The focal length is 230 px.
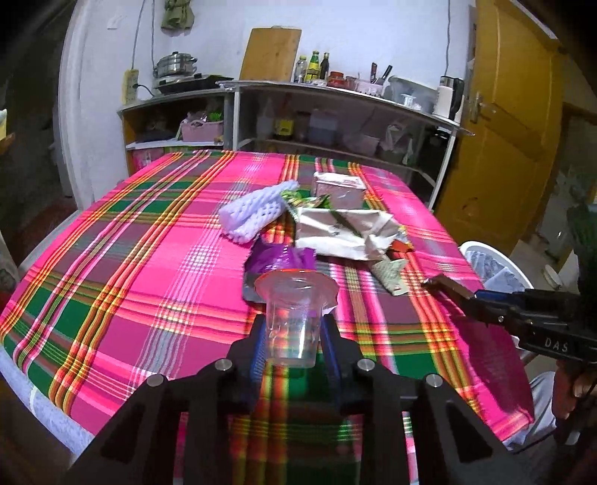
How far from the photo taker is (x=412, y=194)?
16.20 inches

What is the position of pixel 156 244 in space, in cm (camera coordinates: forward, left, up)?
(21.3, 14.9, 1.7)

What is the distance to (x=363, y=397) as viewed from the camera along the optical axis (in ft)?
0.213

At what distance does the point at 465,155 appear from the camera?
34.73 inches

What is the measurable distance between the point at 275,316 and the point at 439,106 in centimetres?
114.7

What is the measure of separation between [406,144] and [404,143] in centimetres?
1.6

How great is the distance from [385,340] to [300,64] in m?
1.446

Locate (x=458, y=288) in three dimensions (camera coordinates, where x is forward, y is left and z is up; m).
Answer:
(0.175, -0.152, -0.026)

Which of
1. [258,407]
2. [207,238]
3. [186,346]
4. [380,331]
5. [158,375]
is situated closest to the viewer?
[158,375]

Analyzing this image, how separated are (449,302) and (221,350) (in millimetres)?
211

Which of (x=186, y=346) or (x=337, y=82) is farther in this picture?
(x=337, y=82)

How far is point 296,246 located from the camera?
0.216 metres

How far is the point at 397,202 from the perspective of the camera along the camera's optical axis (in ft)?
1.194

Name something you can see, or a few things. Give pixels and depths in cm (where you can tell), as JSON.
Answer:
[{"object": "checked tablecloth", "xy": [149, 269], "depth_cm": 18.5}, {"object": "clear plastic cup", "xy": [295, 313]}, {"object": "white foam sleeve", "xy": [250, 216], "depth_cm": 22.6}]

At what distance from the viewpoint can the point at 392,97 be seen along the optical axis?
0.908 m

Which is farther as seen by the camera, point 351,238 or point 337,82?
point 337,82

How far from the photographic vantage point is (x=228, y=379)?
0.073m

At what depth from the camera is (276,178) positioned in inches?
14.93
